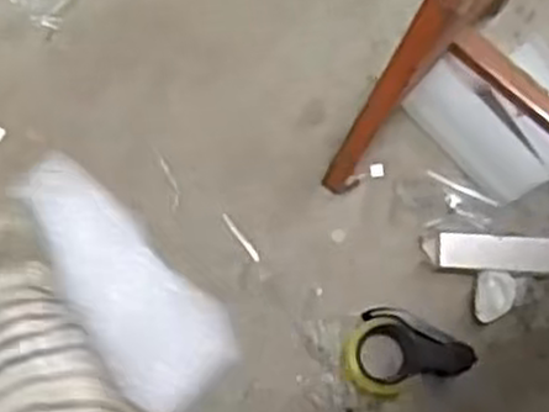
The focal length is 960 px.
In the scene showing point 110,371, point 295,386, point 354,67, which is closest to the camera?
point 110,371

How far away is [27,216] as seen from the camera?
1.215 feet

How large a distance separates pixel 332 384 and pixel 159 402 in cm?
95.2

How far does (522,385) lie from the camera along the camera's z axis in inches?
51.38

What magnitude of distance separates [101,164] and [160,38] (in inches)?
7.70

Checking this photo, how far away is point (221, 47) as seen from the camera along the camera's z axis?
4.443 ft

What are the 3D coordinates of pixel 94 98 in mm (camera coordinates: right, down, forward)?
(-257, -153, 1364)

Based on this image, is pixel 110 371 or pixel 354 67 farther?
pixel 354 67

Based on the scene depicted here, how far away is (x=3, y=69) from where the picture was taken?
4.548 feet

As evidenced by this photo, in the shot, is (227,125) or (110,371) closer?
(110,371)

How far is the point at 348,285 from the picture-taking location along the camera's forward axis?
4.307ft

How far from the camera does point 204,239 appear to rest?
4.304ft

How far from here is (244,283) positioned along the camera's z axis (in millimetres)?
1304

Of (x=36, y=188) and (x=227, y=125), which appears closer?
(x=36, y=188)

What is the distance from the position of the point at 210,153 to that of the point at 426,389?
17.20 inches

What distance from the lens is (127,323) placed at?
0.354 m

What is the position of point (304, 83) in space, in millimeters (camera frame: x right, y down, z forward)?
(41, -174, 1385)

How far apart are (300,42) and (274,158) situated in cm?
17.7

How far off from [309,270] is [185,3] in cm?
41.2

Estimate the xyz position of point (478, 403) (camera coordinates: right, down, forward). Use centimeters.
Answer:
(27.7, 27.0, 129.9)

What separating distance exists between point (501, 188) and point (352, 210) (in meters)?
0.208

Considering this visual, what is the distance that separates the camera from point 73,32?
4.543 feet

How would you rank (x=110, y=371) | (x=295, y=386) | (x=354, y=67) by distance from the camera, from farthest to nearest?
(x=354, y=67)
(x=295, y=386)
(x=110, y=371)
